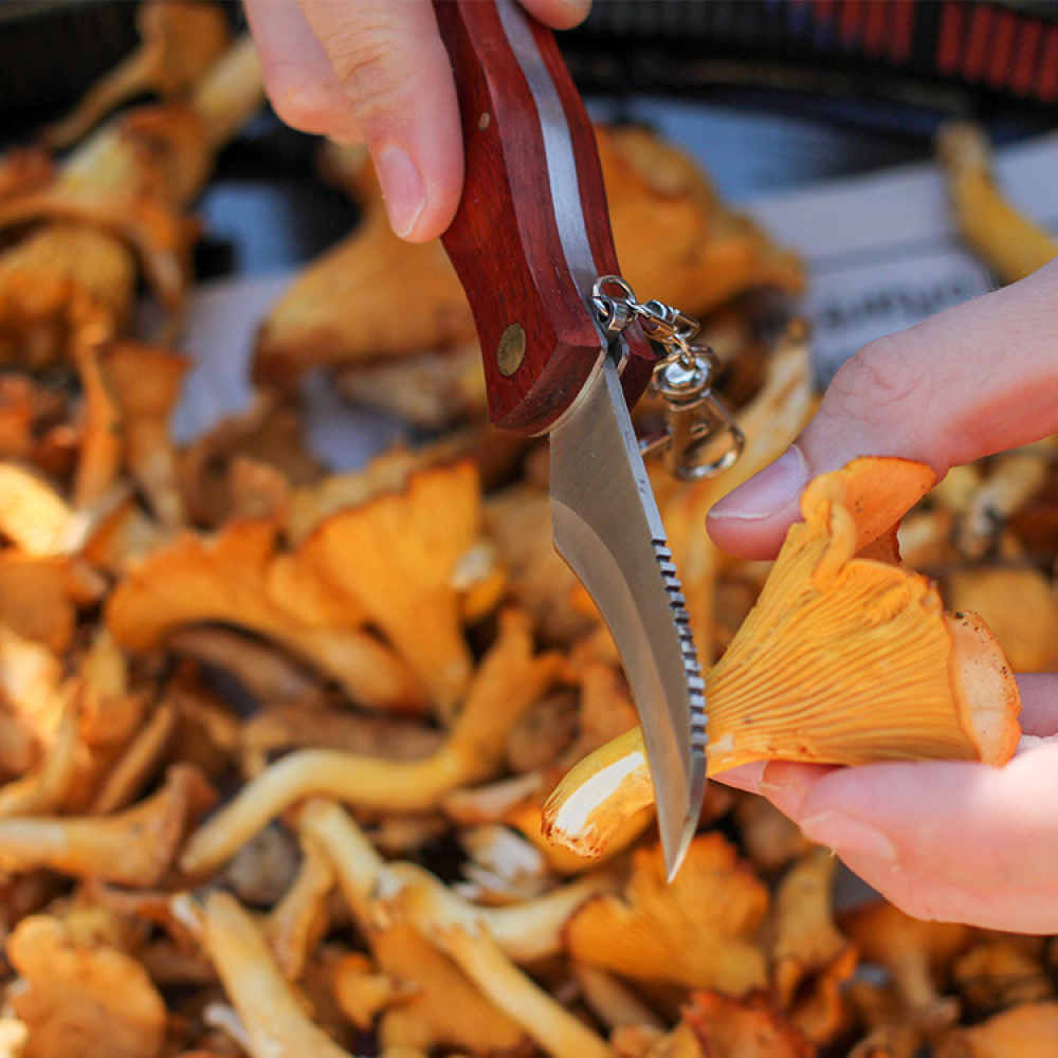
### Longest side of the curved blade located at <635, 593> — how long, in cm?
Around 6.8 centimetres.

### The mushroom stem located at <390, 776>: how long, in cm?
Around 8.1 centimetres.

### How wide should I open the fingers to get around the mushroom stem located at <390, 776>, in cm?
Around 1.1 centimetres.

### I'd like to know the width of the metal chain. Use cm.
Around 1.1 centimetres.

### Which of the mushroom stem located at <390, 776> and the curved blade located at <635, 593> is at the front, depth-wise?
The curved blade.

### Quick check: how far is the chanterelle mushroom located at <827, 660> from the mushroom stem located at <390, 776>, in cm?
Around 11.6 centimetres.

